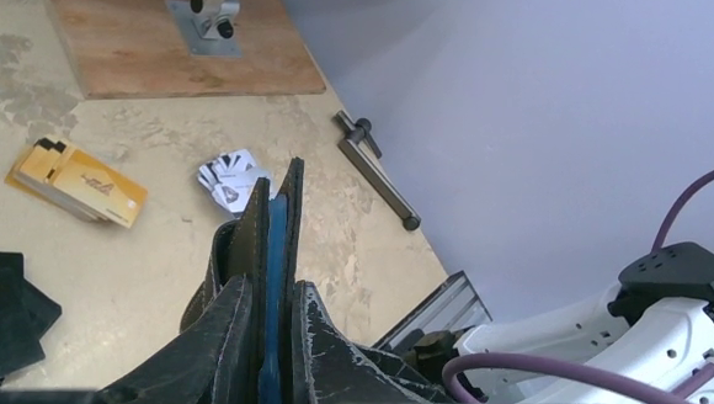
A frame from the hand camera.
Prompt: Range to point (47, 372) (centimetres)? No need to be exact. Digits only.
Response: 43

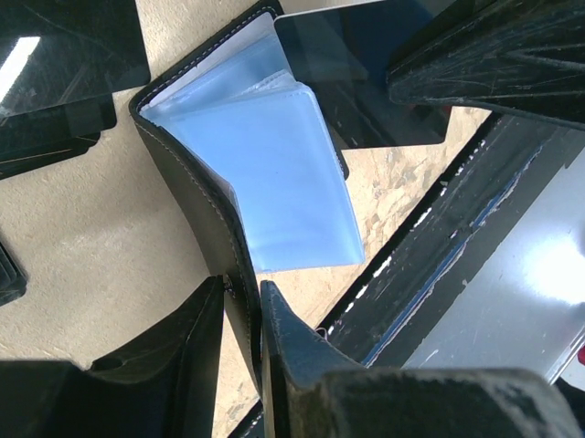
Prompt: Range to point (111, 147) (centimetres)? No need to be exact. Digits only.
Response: 15

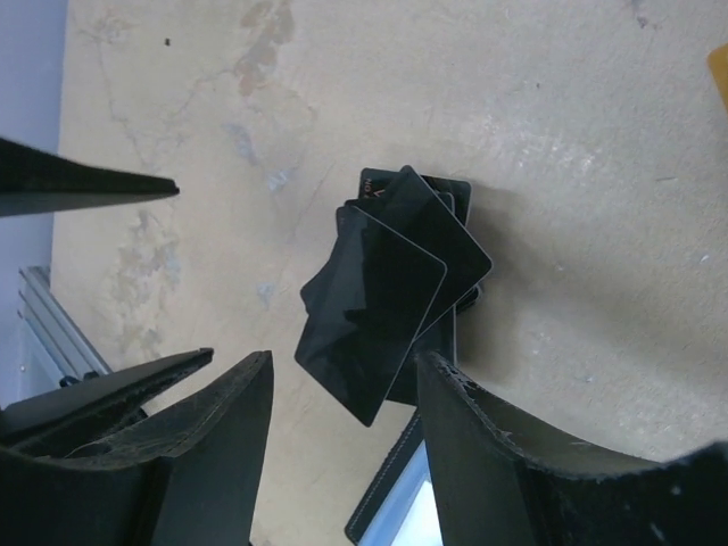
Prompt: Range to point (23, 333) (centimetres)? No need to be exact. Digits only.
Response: 60

